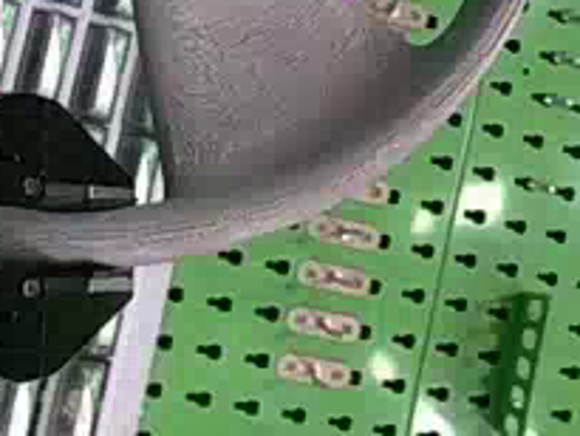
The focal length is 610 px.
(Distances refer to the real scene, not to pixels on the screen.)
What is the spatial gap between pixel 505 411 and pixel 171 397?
0.35 m

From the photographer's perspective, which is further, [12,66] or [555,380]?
[555,380]

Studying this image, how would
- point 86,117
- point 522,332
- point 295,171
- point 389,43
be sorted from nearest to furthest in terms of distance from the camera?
1. point 295,171
2. point 389,43
3. point 86,117
4. point 522,332

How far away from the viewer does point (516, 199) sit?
662 mm

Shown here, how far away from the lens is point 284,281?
25.66 inches

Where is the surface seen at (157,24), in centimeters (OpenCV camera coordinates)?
(-3.1, -4.6, 15.2)

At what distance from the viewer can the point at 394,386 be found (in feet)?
2.19

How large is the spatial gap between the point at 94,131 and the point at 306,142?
1.221 ft

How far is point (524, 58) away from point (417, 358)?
0.36 meters

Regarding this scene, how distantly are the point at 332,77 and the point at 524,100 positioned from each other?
0.57 meters

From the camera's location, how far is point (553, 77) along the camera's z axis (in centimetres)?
66.9

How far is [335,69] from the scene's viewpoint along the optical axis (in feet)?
0.55

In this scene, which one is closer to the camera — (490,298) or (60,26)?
(60,26)

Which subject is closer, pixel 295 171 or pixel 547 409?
pixel 295 171

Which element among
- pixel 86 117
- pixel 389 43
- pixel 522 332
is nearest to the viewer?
pixel 389 43

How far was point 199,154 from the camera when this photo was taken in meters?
0.16

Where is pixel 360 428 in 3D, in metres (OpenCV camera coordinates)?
(0.077, 0.227, 0.646)

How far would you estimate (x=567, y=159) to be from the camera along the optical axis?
665mm

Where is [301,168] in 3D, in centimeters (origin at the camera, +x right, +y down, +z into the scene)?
(0.3, -1.2, 15.4)

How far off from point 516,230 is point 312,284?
244 mm

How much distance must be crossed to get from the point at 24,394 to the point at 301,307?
0.27 metres

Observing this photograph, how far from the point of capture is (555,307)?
1.978ft

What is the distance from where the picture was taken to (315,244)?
654 mm
